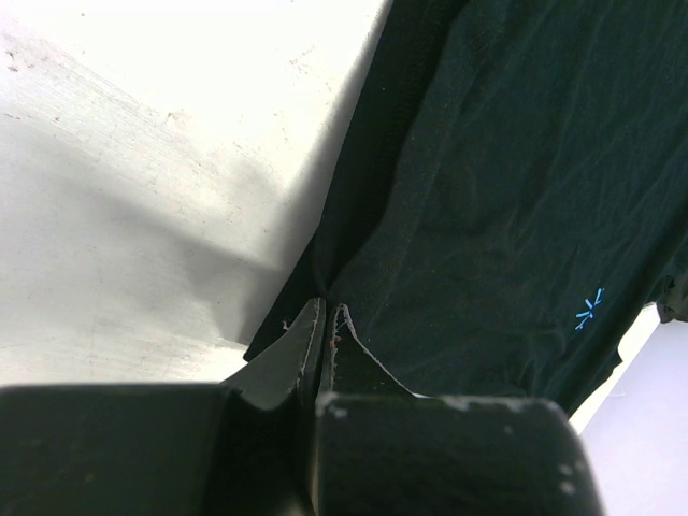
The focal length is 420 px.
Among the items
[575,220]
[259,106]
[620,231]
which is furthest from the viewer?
[620,231]

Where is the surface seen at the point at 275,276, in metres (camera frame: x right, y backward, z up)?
(-0.028, -0.180, -0.006)

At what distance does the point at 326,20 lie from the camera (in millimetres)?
143

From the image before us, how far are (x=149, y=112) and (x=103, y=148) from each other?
0.055 ft

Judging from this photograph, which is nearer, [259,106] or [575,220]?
[259,106]

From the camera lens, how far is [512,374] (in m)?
0.380

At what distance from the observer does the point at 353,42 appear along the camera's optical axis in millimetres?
152

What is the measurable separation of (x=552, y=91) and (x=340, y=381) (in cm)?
22.7

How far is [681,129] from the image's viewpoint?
1.236 ft

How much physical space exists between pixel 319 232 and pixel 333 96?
0.176 ft

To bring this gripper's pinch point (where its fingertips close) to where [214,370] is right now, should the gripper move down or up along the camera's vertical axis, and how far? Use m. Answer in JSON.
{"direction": "down", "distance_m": 0.029}

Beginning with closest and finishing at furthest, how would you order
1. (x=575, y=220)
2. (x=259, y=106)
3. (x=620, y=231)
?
(x=259, y=106), (x=575, y=220), (x=620, y=231)

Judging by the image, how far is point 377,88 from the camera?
6.46 inches

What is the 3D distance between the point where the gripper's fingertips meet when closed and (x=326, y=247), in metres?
0.039

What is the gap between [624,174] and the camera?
13.66 inches

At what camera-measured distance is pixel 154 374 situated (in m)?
0.165

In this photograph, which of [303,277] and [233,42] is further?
[303,277]

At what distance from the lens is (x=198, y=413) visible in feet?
0.105

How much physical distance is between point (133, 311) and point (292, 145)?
0.270 feet

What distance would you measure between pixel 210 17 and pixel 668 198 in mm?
498

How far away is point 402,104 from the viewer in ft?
0.561

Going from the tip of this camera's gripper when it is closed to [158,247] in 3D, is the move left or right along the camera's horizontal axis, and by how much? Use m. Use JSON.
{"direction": "left", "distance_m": 0.057}

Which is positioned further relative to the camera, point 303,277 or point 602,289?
point 602,289

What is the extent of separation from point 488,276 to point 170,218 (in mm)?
204

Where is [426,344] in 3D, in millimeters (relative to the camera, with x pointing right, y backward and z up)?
(53, -264, -51)

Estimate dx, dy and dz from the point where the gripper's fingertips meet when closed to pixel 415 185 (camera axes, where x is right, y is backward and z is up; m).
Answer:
(0.038, -0.041, 0.052)

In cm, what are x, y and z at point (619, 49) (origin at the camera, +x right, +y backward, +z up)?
(17.3, -26.0, 13.2)
